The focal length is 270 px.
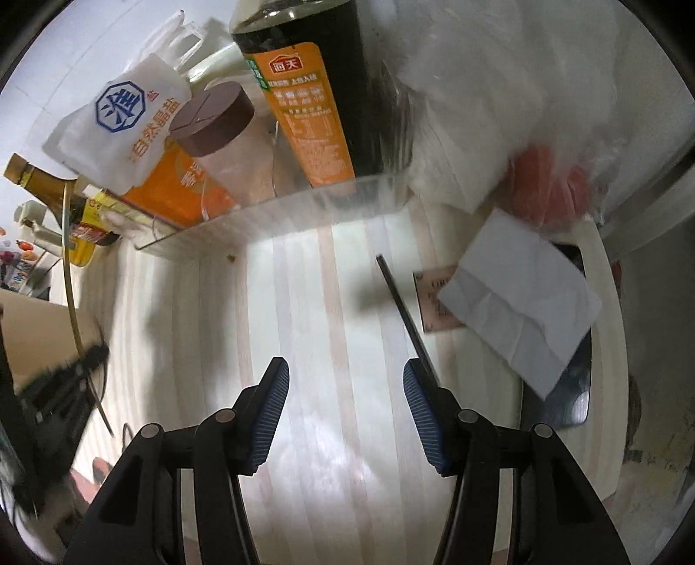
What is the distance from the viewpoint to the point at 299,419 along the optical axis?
0.746 ft

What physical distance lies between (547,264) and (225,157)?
283 millimetres

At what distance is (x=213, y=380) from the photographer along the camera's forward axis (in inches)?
9.81

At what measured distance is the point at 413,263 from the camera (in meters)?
0.24

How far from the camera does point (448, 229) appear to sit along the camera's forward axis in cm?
23.5

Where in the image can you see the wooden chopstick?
(68,281)

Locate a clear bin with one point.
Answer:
[278, 209]

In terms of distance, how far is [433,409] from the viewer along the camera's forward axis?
7.9cm

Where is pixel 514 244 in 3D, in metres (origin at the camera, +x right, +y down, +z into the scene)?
(0.150, -0.045, 0.205)

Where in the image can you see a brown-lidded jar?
[217,126]

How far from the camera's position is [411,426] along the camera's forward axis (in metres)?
0.21

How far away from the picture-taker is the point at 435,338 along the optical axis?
220mm

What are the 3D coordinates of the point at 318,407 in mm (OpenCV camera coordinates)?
(-26, 100, 227)

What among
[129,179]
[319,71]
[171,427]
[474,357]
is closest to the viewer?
[319,71]

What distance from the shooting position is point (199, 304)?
10.58 inches

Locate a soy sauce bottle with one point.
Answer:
(313,100)

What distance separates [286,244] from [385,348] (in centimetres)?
13.9

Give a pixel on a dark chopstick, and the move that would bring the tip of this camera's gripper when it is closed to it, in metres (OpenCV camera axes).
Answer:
(402, 309), offset (0.047, -0.024, 0.101)

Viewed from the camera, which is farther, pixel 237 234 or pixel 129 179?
pixel 237 234

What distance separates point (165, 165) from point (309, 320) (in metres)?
0.19

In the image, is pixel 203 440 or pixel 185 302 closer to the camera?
pixel 203 440

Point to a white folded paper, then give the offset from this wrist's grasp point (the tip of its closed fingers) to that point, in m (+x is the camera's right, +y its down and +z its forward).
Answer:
[521,300], offset (0.152, -0.032, 0.070)

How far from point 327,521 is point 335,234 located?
0.963 feet
